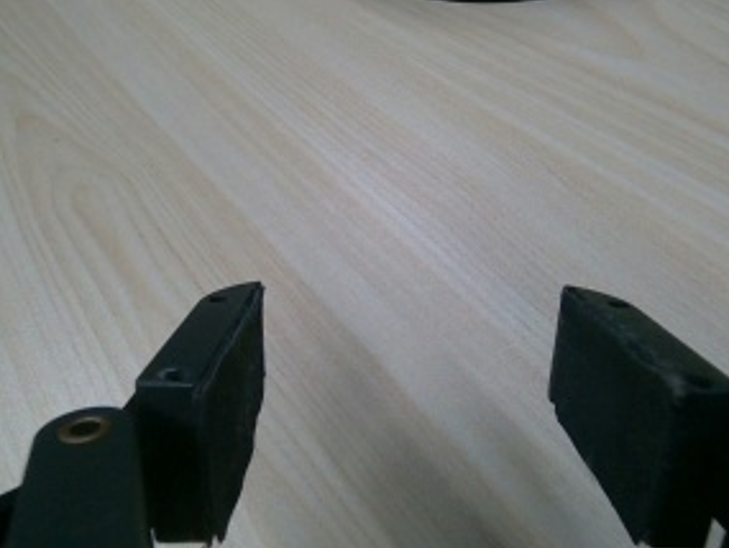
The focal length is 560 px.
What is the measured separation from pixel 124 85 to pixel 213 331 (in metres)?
0.17

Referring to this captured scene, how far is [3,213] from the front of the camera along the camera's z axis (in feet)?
0.61

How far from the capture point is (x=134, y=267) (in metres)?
0.17

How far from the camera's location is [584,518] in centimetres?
11.8

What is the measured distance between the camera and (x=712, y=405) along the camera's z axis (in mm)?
67

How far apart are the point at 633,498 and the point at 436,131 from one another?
12.8 centimetres

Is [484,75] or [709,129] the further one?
[484,75]

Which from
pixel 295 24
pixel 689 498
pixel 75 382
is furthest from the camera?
pixel 295 24

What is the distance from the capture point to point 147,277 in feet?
0.54

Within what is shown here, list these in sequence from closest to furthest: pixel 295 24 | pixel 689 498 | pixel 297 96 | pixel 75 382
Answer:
pixel 689 498
pixel 75 382
pixel 297 96
pixel 295 24

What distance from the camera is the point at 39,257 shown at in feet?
0.58

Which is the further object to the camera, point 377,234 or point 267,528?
point 377,234

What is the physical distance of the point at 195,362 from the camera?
7.2cm

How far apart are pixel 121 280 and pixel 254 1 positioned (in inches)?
5.24

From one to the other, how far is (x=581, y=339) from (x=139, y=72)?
19.7 cm

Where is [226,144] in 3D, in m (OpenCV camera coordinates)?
(-0.047, -0.044, 0.189)

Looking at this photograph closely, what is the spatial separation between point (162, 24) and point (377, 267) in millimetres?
153

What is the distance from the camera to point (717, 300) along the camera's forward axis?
5.45 inches

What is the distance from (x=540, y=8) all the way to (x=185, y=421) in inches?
7.72

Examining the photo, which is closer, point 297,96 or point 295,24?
point 297,96

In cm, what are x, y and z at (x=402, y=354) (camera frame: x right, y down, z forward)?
(1.0, 2.1, 14.3)

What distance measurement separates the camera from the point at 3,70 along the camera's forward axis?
23.0 cm

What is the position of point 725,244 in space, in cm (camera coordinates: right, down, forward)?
(9.4, -0.8, 14.6)
